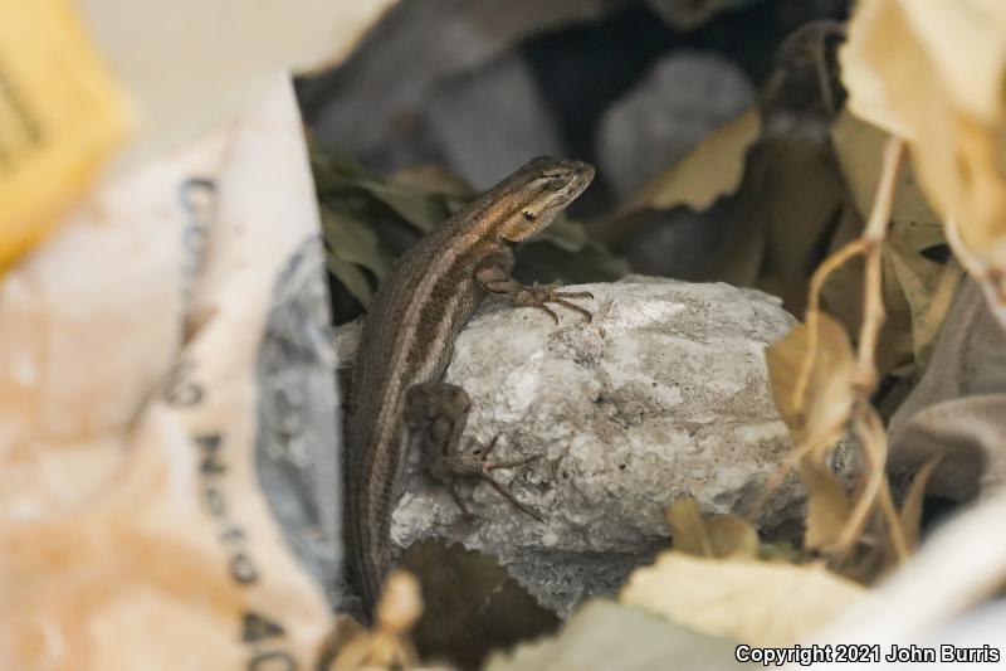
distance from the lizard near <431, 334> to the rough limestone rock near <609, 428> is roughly 51 mm
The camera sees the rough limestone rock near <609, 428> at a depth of 271 mm.
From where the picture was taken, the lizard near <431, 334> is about 311 mm away.
